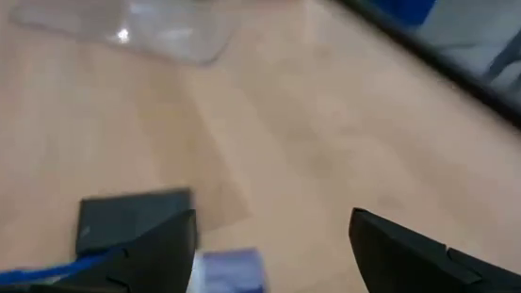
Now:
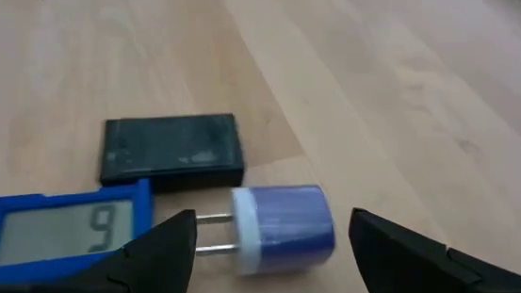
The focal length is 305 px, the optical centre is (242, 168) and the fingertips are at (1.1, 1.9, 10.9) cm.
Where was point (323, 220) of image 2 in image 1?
[257, 280]
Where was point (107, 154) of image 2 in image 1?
[82, 230]
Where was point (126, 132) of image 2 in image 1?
[99, 210]
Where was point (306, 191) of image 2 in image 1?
[245, 255]
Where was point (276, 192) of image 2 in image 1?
[222, 257]
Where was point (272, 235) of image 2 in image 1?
out of view
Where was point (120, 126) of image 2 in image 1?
[93, 205]
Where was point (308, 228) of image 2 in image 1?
[245, 286]
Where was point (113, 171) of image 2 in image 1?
[87, 244]
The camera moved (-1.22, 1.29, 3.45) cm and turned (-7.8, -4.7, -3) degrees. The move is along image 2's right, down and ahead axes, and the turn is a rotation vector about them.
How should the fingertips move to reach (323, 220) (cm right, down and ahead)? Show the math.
Match in image 1: (257, 280)
Lens distortion: small
Without the rotation = (257, 280) rotated by (7.8, 4.7, 3) degrees = (277, 237)
Shift in x = 277 − 323 = -46 px
Pixels from centre = 277 − 242 = 35 px
Depth = (focal length × move right − pixels from centre × move ahead) ÷ shift = (305 × (-1.22) − 35 × 3.45) ÷ (-46) = (-372.1 − 120.75) ÷ (-46) = -492.85 ÷ (-46) = 10.7 cm
Right of the camera = (x − centre x) × depth ÷ focal length = (323 − 242) × 10.7 ÷ 305 = 2.8 cm
Down from the camera = (y − centre y) × depth ÷ focal length = (220 − 168) × 10.7 ÷ 305 = 1.8 cm
From the fingertips = (right, down, depth) − fingertips = (2.8, 1.8, 10.7) − (1.1, 1.9, 10.9) = (1.7, -0.1, -0.2) cm
Would closing now pinch that exact spot? yes
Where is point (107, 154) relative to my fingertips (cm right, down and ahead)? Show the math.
Match in image 1: (82, 230)
Lens distortion: small
Without the rotation = (82, 230) rotated by (7.8, 4.7, 3) degrees = (113, 179)
Shift in y = 179 − 154 = 25 px
Pixels from centre = 179 − 168 = 11 px
Depth = (focal length × move down − pixels from centre × move ahead) ÷ shift = (305 × 1.29 − 11 × 3.45) ÷ 25 = (393.45 − 37.95) ÷ 25 = 355.5 ÷ 25 = 14.2 cm
Right of the camera = (x − centre x) × depth ÷ focal length = (107 − 242) × 14.2 ÷ 305 = -6.3 cm
Down from the camera = (y − centre y) × depth ÷ focal length = (154 − 168) × 14.2 ÷ 305 = -0.7 cm
From the fingertips = (right, down, depth) − fingertips = (-6.3, -0.7, 14.2) − (1.1, 1.9, 10.9) = (-7.4, -2.6, 3.3) cm
Would closing now pinch that exact spot? no
